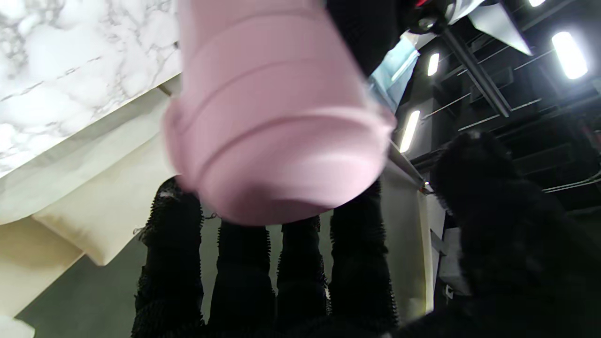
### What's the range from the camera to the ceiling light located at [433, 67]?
421.6 cm

